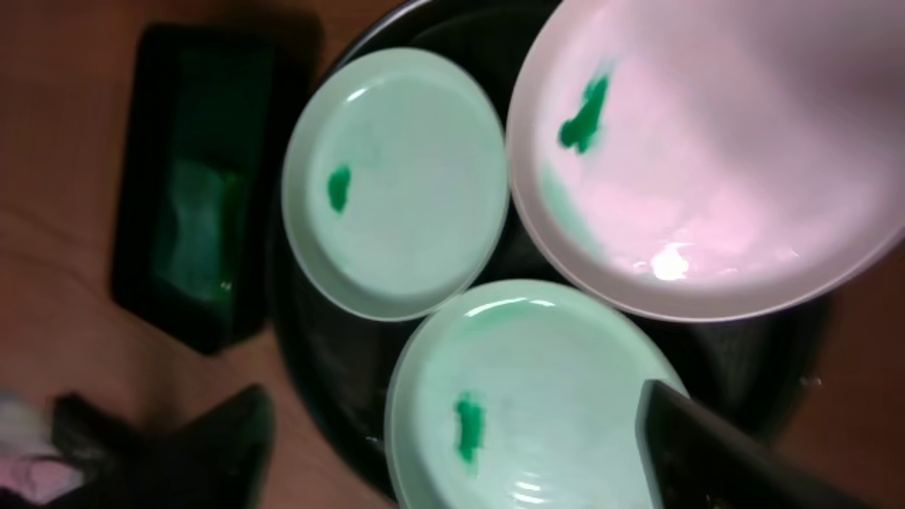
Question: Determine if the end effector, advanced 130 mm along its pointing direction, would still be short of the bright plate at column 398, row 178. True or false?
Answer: true

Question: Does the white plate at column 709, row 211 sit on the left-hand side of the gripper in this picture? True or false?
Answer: false

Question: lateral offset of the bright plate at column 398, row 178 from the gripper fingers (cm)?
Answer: left: 3.8

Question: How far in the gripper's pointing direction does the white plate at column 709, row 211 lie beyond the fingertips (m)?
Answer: 0.147

